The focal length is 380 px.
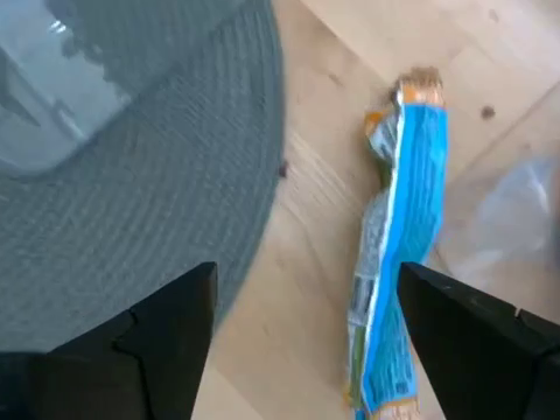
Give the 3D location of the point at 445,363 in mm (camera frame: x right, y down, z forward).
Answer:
(36, 34, 83)

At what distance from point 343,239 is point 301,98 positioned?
0.067 m

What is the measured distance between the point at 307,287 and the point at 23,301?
11.5 cm

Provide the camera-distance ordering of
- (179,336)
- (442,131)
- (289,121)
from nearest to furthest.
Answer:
(179,336) < (442,131) < (289,121)

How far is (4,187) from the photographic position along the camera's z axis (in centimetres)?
15.3

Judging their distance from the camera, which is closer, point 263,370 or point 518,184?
point 263,370

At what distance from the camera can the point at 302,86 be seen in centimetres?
17.3

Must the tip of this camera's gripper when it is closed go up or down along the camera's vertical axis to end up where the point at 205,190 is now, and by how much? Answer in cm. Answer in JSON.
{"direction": "up", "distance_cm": 2.7}

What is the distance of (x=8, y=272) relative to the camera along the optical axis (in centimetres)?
14.9

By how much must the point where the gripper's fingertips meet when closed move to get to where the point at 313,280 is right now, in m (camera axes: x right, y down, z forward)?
(0.006, 0.011, 0.052)

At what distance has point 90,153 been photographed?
0.519 feet

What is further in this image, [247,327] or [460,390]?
[247,327]

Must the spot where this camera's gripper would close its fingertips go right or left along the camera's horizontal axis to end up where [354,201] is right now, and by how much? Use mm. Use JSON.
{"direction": "right", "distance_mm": 25}

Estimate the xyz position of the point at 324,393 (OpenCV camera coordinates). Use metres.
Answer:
(0.018, 0.076, 0.155)

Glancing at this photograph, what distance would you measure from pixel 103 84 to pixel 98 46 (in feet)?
0.061

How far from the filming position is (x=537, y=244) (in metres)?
0.172

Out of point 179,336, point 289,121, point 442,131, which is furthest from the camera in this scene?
point 289,121

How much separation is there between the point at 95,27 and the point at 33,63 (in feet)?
0.102

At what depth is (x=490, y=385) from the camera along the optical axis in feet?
0.228

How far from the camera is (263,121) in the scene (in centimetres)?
16.8

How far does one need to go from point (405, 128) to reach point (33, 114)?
155 mm

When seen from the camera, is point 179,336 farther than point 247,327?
No

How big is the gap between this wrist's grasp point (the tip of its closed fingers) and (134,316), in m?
0.053

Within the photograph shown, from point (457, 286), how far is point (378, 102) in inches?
4.37

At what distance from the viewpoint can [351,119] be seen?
0.173m

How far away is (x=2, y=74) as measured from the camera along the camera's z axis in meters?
0.160

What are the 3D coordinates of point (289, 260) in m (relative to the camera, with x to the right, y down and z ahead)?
(0.004, 0.022, 0.162)
